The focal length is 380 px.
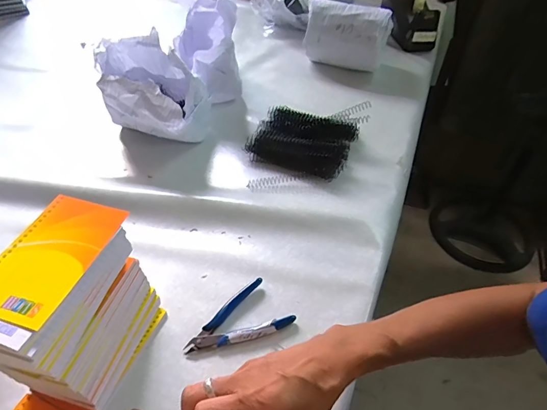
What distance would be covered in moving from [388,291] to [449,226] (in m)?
0.444

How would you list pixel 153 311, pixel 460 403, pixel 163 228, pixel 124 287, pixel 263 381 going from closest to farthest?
pixel 263 381 < pixel 124 287 < pixel 153 311 < pixel 163 228 < pixel 460 403

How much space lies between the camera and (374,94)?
828 mm

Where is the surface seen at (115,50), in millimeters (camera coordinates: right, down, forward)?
(-280, -274, 682)

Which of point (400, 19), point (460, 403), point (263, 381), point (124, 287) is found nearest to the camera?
point (263, 381)

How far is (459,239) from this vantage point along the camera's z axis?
164.5cm

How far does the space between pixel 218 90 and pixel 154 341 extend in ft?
1.644

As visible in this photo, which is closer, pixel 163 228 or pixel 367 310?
pixel 367 310

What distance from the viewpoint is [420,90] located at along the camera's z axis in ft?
2.801

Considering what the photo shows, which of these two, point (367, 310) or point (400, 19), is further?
point (400, 19)

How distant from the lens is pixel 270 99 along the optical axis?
31.43 inches

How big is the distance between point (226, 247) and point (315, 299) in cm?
14.1

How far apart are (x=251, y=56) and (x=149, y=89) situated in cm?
42.2

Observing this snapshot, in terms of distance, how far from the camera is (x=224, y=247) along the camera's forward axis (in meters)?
0.518

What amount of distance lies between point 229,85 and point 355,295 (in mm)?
490

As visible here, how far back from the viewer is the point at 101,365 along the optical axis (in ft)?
1.183

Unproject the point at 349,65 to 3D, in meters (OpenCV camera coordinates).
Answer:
(0.173, -0.317, 0.876)

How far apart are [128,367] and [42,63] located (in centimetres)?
78.3

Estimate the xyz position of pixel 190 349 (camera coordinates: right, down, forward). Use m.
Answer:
(-0.091, 0.159, 0.412)

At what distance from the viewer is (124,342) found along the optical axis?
1.286 feet

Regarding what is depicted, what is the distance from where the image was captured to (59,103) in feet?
2.416

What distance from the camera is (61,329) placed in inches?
11.66

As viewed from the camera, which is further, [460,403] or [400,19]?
[460,403]
